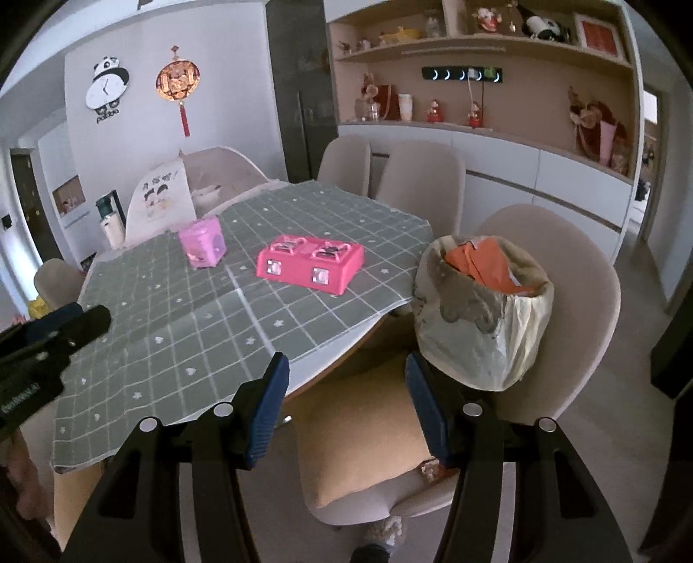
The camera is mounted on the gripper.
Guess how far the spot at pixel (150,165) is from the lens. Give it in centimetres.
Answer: 148.4 cm.
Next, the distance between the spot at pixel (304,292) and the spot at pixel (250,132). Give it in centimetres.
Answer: 215.5 cm.
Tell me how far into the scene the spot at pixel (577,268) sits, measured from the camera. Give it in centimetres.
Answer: 30.4 cm.
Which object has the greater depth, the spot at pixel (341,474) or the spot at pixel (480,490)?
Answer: The spot at pixel (341,474).
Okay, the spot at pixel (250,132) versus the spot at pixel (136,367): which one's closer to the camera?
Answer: The spot at pixel (136,367).
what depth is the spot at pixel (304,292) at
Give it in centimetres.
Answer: 42.3 cm.
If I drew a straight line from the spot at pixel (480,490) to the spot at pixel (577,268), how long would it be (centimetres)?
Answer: 42.8 cm.
